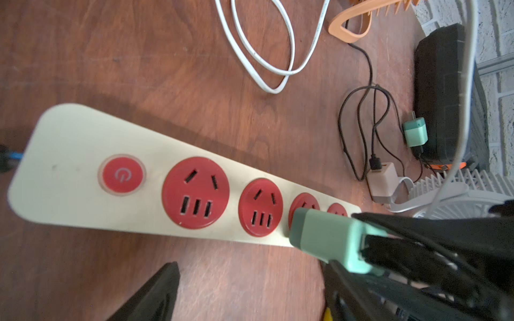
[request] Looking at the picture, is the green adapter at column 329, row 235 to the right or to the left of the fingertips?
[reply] Right
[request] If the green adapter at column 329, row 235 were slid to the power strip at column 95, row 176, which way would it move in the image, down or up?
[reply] Up
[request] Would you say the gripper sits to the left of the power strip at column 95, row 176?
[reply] No
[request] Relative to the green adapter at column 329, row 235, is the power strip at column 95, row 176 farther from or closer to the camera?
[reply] Closer
